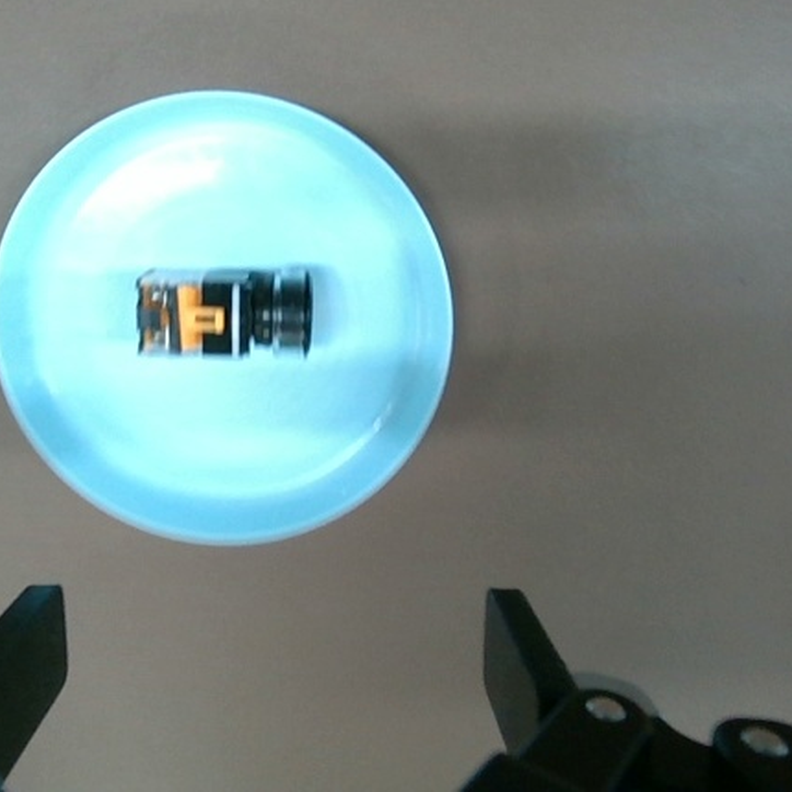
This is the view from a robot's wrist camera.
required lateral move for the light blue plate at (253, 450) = left
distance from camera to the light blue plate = 13 inches
